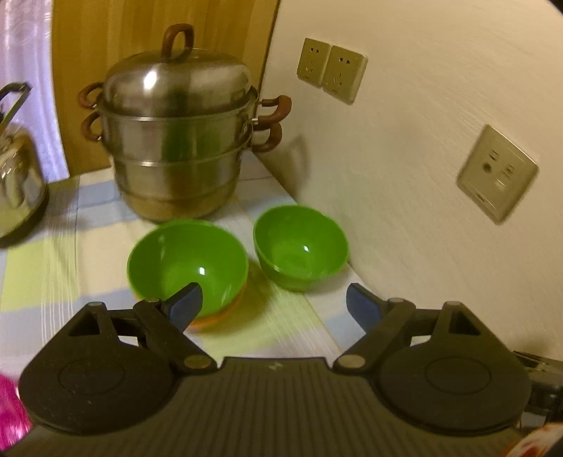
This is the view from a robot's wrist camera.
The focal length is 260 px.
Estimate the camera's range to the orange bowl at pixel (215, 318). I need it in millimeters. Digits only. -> 282
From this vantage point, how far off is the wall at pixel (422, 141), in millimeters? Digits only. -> 300
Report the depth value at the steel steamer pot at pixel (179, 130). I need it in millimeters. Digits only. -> 332
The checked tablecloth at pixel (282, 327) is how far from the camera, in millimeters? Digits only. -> 355
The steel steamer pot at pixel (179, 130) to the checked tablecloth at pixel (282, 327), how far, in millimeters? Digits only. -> 313
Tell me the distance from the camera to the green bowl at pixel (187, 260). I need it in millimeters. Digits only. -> 359
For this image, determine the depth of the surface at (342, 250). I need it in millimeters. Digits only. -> 391
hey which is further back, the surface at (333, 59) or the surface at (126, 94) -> surface at (333, 59)
